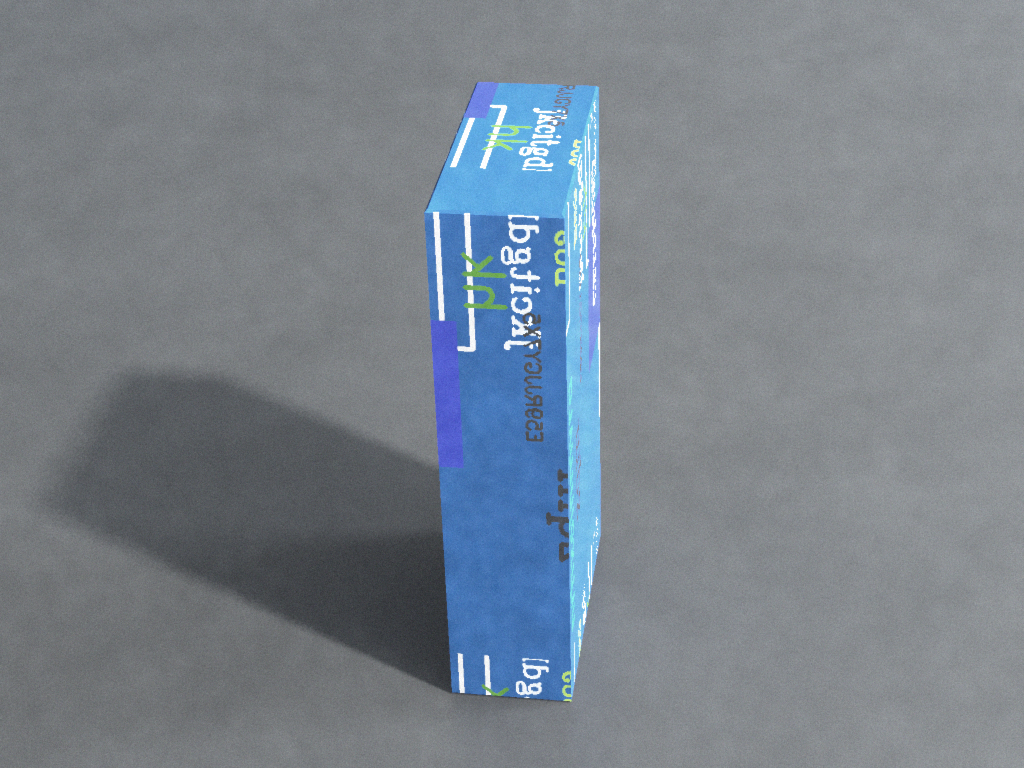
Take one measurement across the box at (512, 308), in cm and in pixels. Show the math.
True span ≈ 19.6 cm
Edge pixels: (511, 83), (514, 696)
Span in pixels = √((514 - 511)² + (696 - 83)²) = 613 px
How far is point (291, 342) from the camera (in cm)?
81.3
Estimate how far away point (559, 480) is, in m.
0.57
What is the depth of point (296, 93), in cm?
104.0
